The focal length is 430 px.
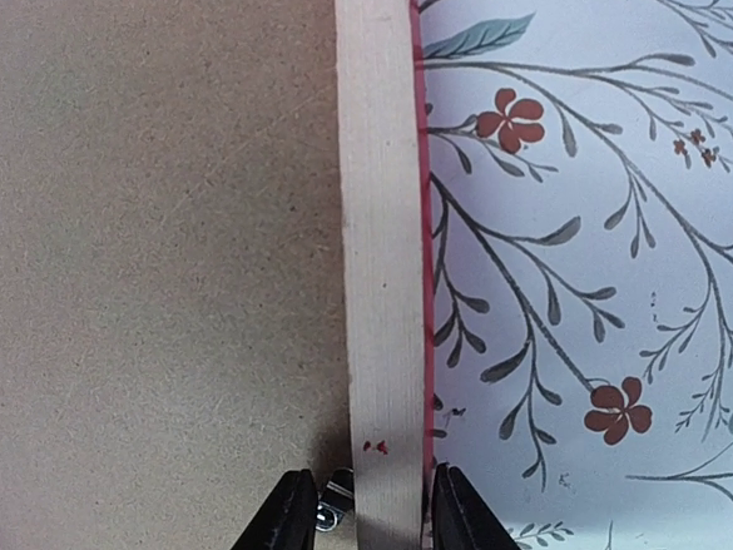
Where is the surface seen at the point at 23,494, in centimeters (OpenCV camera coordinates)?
(-16.5, 10.6, 14.0)

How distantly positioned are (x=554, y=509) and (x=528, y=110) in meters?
0.10

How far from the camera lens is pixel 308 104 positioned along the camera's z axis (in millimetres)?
90

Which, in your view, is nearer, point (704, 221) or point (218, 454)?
point (704, 221)

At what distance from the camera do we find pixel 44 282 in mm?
117

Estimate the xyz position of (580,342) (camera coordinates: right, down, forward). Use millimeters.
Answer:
(50, 16, 91)

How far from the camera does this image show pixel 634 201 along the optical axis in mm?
85

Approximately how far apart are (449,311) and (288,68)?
6.8cm

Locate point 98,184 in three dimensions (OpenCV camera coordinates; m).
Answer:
(-0.079, -0.026, 0.106)

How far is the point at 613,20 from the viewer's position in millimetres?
81

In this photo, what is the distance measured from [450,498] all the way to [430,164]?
74mm

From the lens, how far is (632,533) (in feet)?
0.30

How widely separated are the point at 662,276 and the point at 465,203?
5.1 centimetres

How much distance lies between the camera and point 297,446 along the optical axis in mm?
100

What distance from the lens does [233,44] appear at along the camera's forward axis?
9.3 centimetres

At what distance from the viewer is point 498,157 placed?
0.09 meters

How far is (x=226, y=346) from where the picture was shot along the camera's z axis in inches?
3.98

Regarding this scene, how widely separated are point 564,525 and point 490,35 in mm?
129

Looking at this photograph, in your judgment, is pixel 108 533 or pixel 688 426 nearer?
pixel 688 426

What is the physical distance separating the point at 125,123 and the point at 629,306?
5.51 inches
